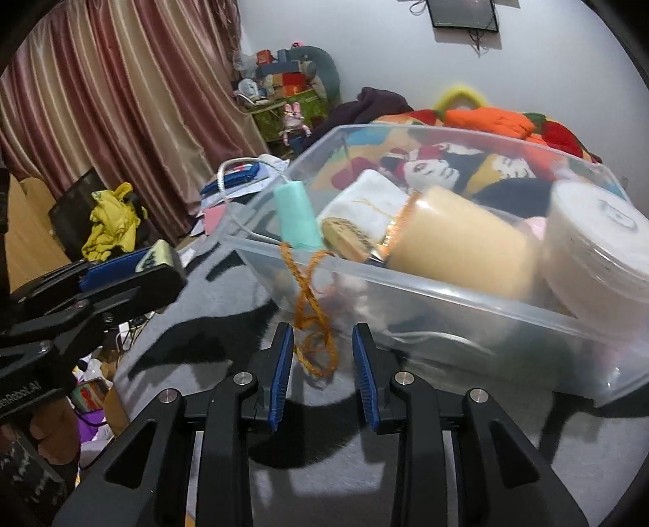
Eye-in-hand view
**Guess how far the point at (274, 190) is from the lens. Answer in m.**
approx. 0.150 meters

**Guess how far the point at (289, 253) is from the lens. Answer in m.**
approx. 0.104 meters

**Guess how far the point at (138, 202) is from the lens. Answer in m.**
approx. 1.031 meters

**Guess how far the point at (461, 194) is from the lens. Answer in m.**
approx. 0.189 meters

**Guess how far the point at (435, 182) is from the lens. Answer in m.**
approx. 0.196 meters

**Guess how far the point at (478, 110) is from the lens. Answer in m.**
approx. 0.332 meters

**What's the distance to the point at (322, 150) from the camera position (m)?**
approx. 0.189 meters

